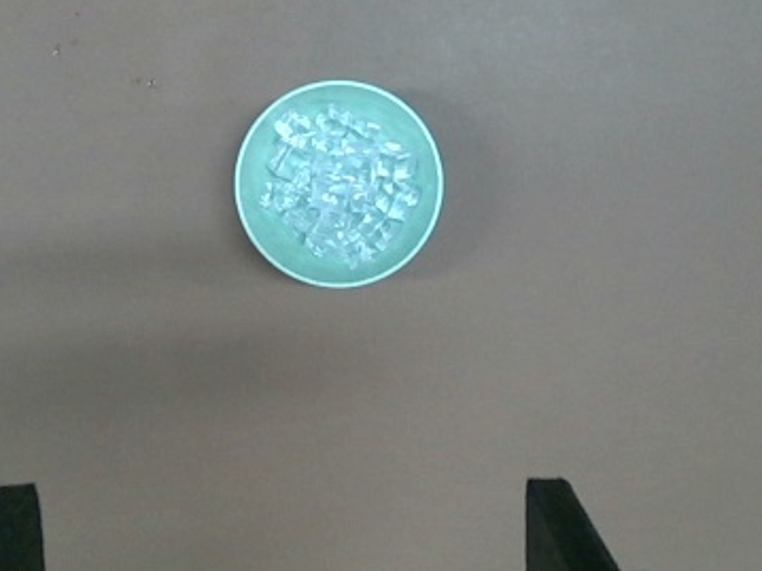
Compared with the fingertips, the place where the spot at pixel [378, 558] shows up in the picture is lower.
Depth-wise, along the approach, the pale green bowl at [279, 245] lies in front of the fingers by 39 centimeters.
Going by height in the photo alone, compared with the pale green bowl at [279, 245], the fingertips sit lower.
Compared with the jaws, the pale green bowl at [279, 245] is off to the left.
